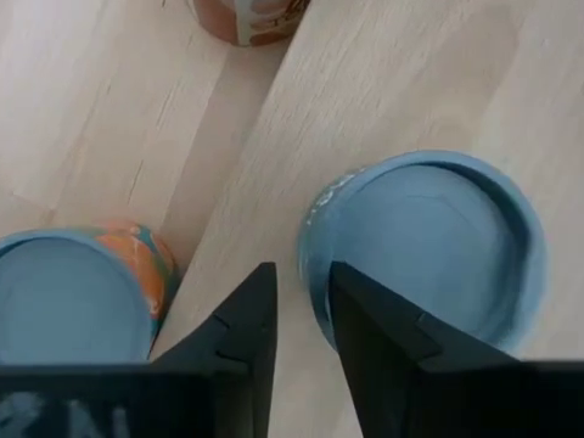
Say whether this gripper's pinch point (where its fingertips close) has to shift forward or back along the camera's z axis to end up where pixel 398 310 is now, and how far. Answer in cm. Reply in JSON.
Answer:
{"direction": "back", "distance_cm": 3.2}

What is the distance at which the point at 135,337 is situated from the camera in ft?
0.419

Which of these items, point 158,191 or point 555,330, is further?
point 158,191

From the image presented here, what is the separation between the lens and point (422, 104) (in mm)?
143

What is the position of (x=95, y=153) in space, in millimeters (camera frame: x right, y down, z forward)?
(-89, -30, 173)

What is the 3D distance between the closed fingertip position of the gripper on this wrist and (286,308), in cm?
3.3

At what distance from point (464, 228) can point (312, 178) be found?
5.1 centimetres

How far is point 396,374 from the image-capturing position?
68 millimetres

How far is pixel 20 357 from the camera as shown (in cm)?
12.4

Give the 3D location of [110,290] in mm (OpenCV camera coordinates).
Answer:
(-60, 24, 127)

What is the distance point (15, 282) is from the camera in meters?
0.122

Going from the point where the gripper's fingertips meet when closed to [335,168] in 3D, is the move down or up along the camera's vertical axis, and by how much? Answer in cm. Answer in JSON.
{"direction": "up", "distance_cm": 3.6}

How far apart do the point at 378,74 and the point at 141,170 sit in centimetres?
10.9

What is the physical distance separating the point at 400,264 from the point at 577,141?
0.294 feet

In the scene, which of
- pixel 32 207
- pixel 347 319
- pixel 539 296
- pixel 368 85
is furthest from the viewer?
pixel 32 207

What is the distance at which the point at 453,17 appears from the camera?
0.143 meters

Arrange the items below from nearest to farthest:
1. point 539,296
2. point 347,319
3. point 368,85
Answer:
point 347,319
point 539,296
point 368,85

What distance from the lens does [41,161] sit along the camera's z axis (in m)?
0.170

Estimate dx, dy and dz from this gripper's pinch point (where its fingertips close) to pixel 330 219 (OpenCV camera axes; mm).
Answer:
(8, -18, 2)

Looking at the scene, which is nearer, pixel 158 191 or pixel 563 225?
pixel 563 225

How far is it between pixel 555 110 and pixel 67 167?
199mm

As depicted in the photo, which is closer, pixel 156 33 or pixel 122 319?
pixel 122 319

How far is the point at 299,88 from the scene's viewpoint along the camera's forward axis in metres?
0.137

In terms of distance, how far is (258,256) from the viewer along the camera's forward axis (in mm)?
138

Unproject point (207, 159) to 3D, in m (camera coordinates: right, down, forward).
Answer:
(-0.039, -0.027, 0.179)

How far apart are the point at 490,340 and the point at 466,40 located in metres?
0.102

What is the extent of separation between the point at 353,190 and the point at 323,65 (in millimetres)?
53
